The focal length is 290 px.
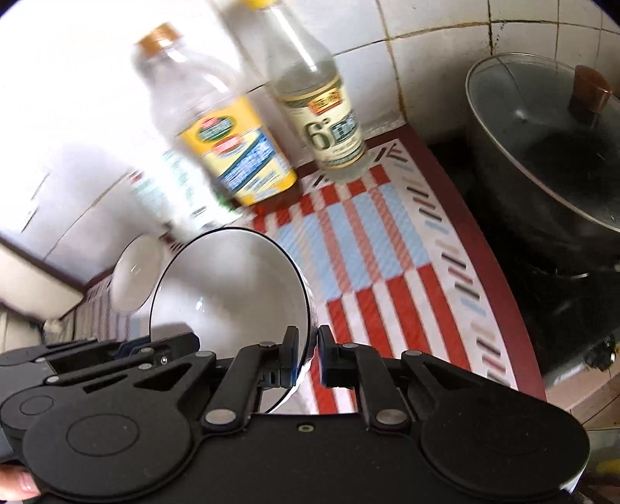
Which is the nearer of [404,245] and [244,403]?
[244,403]

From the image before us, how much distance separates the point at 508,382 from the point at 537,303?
110 millimetres

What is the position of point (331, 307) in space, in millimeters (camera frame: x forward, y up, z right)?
(287, -41, 26)

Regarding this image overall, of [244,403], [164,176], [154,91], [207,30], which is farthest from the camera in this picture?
[164,176]

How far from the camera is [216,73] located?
21.2cm

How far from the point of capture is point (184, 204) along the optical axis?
13.53 inches

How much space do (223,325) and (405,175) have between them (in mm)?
261

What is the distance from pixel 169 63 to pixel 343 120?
0.580 feet

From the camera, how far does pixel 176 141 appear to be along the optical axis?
0.983 ft

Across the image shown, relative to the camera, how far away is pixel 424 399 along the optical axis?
0.066 metres

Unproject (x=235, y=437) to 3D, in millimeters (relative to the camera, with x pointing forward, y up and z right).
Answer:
(50, -35, -14)

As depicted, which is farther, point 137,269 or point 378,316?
point 137,269

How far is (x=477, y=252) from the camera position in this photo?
9.80 inches

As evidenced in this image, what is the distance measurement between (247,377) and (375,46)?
0.338 meters

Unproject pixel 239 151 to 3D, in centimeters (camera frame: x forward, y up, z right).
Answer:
(26.8, 11.5, -6.6)

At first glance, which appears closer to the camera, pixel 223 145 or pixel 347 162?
pixel 223 145

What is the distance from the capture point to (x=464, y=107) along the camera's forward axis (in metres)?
0.323

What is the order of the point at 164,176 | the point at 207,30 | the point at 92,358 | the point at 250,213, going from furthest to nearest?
the point at 250,213 → the point at 164,176 → the point at 207,30 → the point at 92,358

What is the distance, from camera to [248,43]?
0.734 ft

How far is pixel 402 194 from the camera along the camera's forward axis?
306 mm

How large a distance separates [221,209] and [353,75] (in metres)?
0.236

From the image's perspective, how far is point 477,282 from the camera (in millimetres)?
239

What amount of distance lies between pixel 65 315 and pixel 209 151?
0.580 meters
